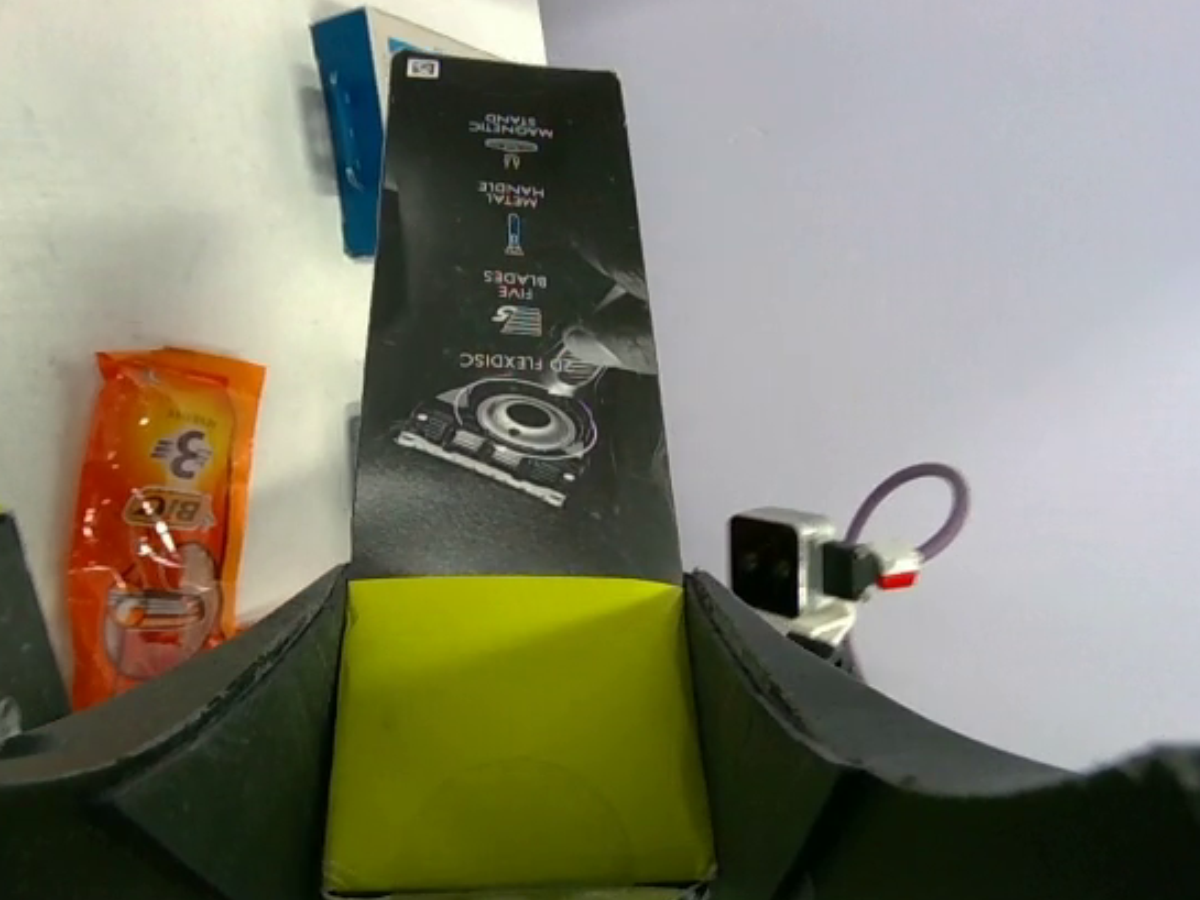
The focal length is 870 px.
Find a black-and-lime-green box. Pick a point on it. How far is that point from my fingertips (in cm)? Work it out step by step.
Where the fingertips would meet: pixel (532, 582), depth ≈ 14.9 cm
Black-and-lime-green box: pixel (533, 430), depth ≈ 15.3 cm
Ahead = object depth - fingertip depth = 15.3 - 14.9 = 0.4 cm
Right of the fingertips ≈ 0.0 cm
Down from the fingertips ≈ -2.6 cm
Total distance = sqrt(ahead^2 + right^2 + down^2) = sqrt(0.4^2 + 0.0^2 + (-2.6)^2) = 2.6 cm
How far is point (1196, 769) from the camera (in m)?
0.036
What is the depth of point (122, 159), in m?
0.324
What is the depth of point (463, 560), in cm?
13.6
